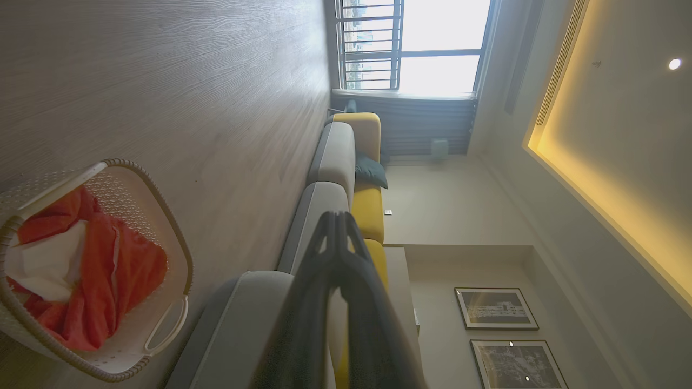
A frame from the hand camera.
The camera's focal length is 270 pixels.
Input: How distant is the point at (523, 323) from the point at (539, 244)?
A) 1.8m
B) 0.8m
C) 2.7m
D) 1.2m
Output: B)
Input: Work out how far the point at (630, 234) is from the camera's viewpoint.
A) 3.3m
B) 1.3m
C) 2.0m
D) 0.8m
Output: C)
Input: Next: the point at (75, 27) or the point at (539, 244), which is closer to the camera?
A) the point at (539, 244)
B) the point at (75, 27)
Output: B)
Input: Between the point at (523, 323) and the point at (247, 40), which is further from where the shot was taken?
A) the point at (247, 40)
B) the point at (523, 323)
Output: B)
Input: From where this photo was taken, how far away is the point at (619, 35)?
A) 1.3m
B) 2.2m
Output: B)
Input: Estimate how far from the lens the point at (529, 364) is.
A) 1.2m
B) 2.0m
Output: B)
